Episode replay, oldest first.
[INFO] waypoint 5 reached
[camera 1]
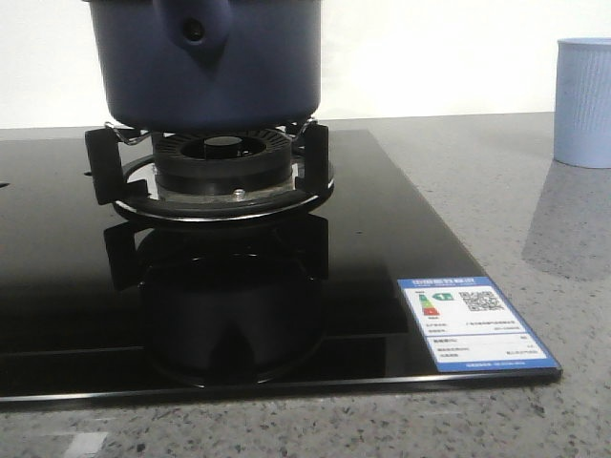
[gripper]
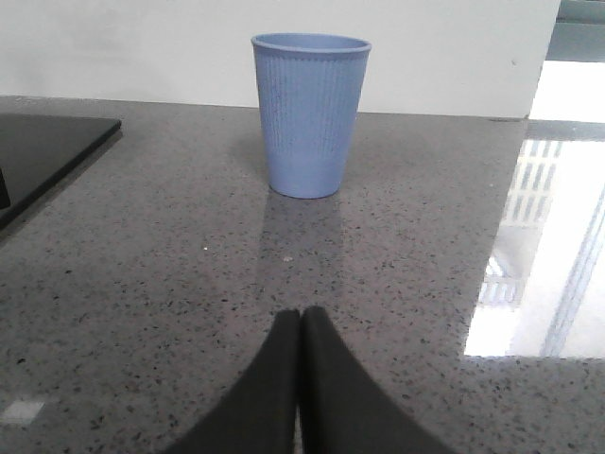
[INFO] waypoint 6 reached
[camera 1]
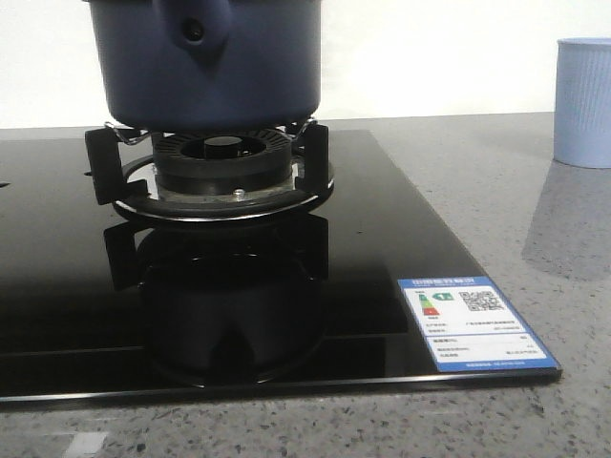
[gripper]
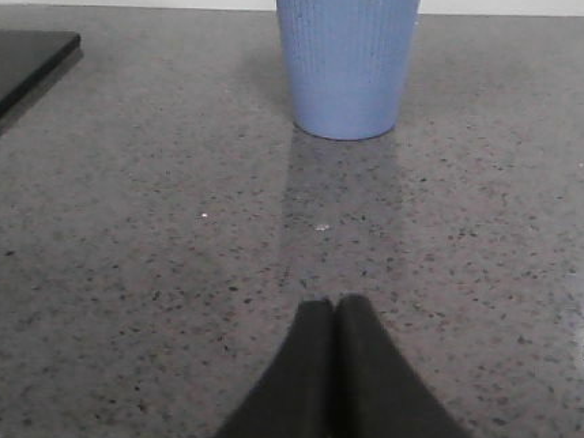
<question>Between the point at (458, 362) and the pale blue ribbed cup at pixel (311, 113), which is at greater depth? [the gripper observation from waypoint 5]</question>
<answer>Of the point at (458, 362) and the pale blue ribbed cup at pixel (311, 113), the more remote from the camera is the pale blue ribbed cup at pixel (311, 113).</answer>
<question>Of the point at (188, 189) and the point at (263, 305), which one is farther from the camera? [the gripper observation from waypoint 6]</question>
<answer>Of the two, the point at (263, 305) and the point at (188, 189), the farther is the point at (188, 189).</answer>
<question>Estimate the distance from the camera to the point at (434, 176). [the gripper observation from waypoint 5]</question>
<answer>The z-distance from the camera to the point at (434, 176) is 395mm.</answer>
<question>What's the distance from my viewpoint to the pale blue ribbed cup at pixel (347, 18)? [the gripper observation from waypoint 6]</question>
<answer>The estimated depth of the pale blue ribbed cup at pixel (347, 18) from the camera is 292mm.</answer>
